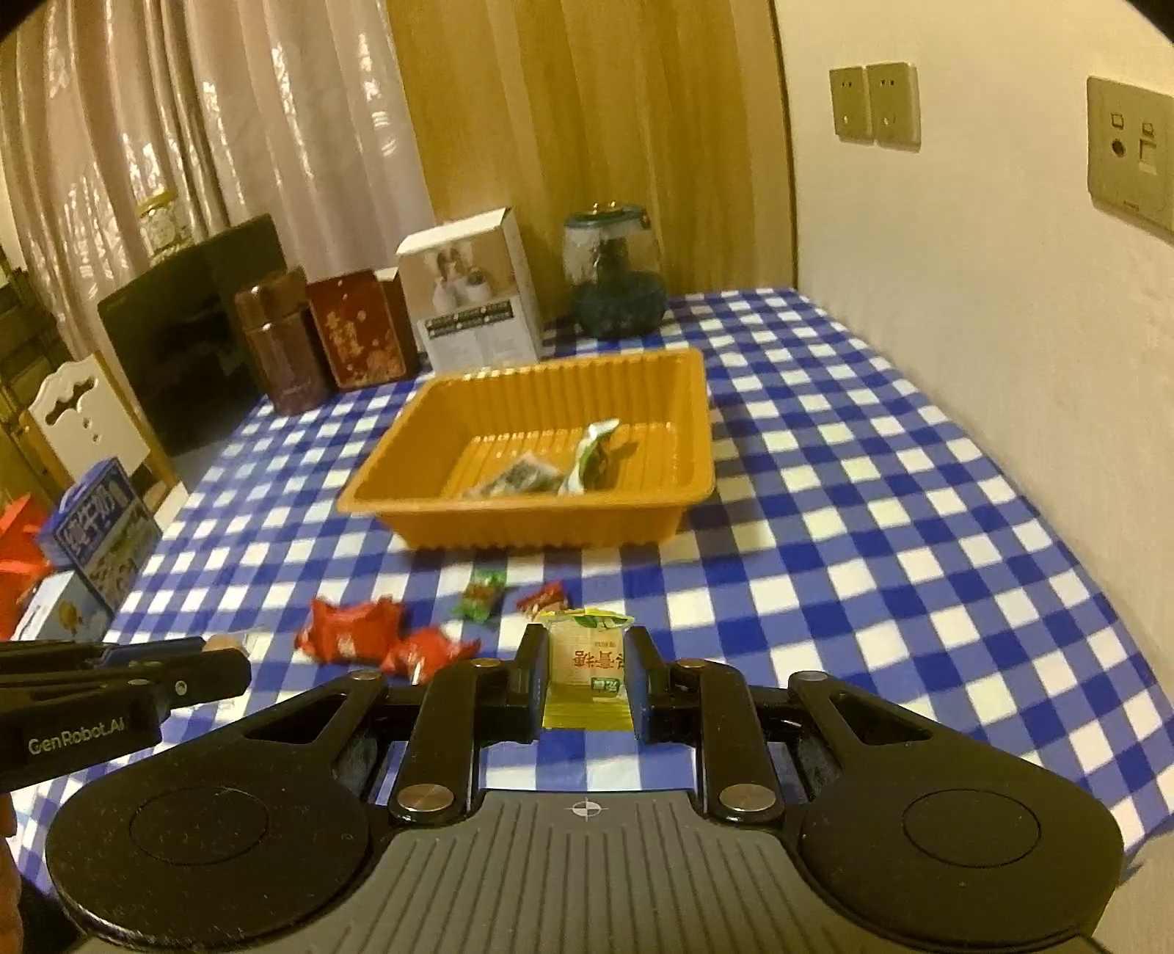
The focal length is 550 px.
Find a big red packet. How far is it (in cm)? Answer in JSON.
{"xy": [353, 630], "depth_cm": 32.8}
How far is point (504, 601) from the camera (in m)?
0.367
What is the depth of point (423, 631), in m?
0.345
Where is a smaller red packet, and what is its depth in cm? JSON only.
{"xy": [430, 652], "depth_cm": 30.6}
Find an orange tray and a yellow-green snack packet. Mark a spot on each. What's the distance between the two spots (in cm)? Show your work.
Orange tray: pixel (412, 470), depth ~ 45.8 cm
Yellow-green snack packet: pixel (588, 654), depth ~ 12.9 cm
Difference across the image ~ 16.5 cm
Depth difference = 45.8 - 12.9 = 32.9 cm
Straight-line distance = sqrt(difference across the image**2 + depth difference**2) = sqrt(16.5**2 + 32.9**2) = 36.8 cm
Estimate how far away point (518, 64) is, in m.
0.525
